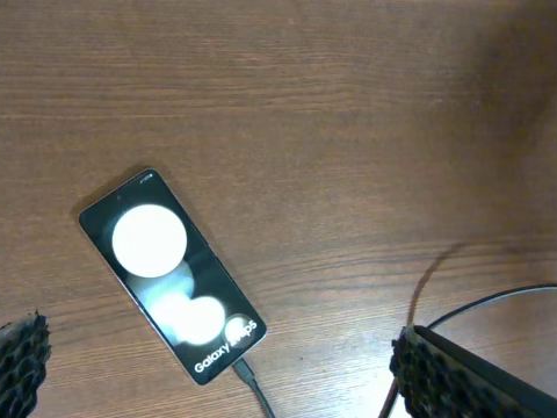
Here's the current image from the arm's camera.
> Would the tool's pointing direction hit within 5 centimeters of the phone at x=137, y=224?
no
> Can you tell how far the phone at x=137, y=224 is from the camera?
28.9 centimeters
